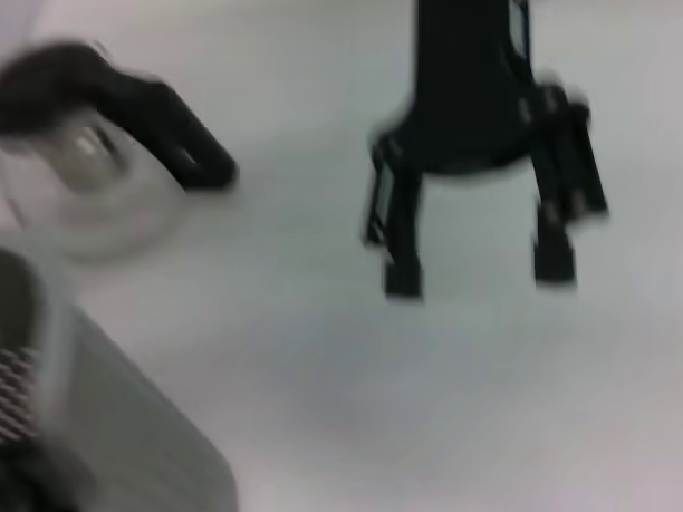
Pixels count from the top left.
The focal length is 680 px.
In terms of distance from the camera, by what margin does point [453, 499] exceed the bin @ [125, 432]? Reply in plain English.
That's about 4.5 in.

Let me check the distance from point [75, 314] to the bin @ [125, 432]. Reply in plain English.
They're about 1.7 in apart.

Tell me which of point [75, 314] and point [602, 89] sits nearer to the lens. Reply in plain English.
Point [75, 314] is nearer.

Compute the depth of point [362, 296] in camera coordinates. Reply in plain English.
16.7 in, roughly.

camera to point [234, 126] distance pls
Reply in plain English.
It's roughly 21.4 in from the lens.

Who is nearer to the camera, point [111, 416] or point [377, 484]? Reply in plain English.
It's point [111, 416].

